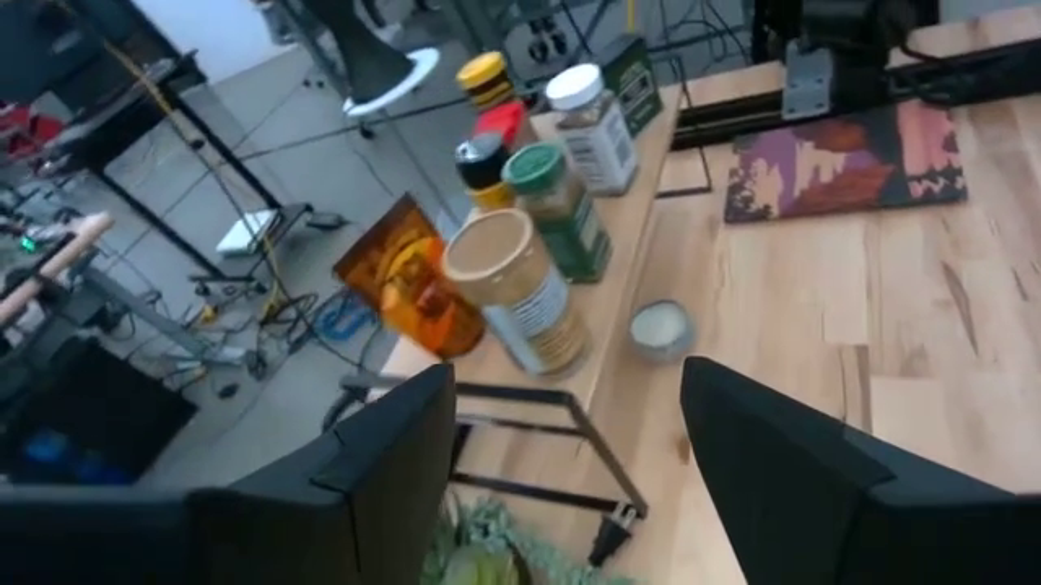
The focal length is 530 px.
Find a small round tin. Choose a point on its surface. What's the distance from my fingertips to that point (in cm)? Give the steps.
Where the fingertips would meet: pixel (573, 390), depth ≈ 11.0 cm
Small round tin: pixel (661, 330), depth ≈ 49.6 cm
Forward = object depth - fingertip depth = 49.6 - 11.0 = 38.6 cm
Right of the fingertips ≈ 11.8 cm
Down from the fingertips ≈ 1.2 cm
Straight-line distance = √(forward² + right² + down²) = √(38.6² + 11.8² + 1.2²) = 40.4 cm
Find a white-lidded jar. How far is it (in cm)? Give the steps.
Pixel: (594, 125)
Opposite edges: (569, 69), (616, 194)
Span in the image = √((616 - 569)² + (194 - 69)²) = 134 px
Actual span ≈ 10.9 cm
Depth = focal length × actual span / span in the image = 530 × 10.9 / 134 = 43.1 cm
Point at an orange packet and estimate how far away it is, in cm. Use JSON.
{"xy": [407, 280], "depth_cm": 38.2}
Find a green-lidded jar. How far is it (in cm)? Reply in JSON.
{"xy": [560, 207], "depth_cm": 35.8}
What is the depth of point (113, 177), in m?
2.377
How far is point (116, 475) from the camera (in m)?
2.036
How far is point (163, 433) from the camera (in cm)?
215.8
